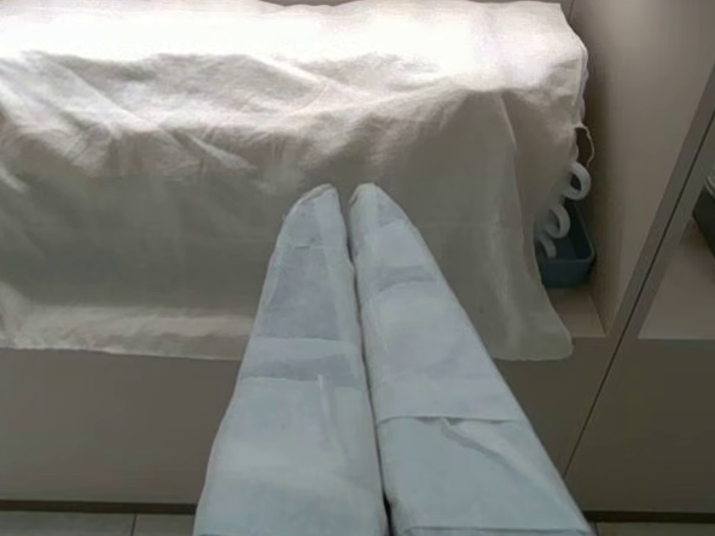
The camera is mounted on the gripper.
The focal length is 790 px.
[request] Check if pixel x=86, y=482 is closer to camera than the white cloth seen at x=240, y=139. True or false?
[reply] false
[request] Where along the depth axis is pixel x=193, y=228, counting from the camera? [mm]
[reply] 829 millimeters
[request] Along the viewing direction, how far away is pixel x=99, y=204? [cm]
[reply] 82.1 centimeters
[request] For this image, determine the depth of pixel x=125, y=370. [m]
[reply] 0.869 meters
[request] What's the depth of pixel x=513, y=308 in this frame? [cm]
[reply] 84.0 centimeters
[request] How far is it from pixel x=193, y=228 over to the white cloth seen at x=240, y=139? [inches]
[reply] 4.3 inches
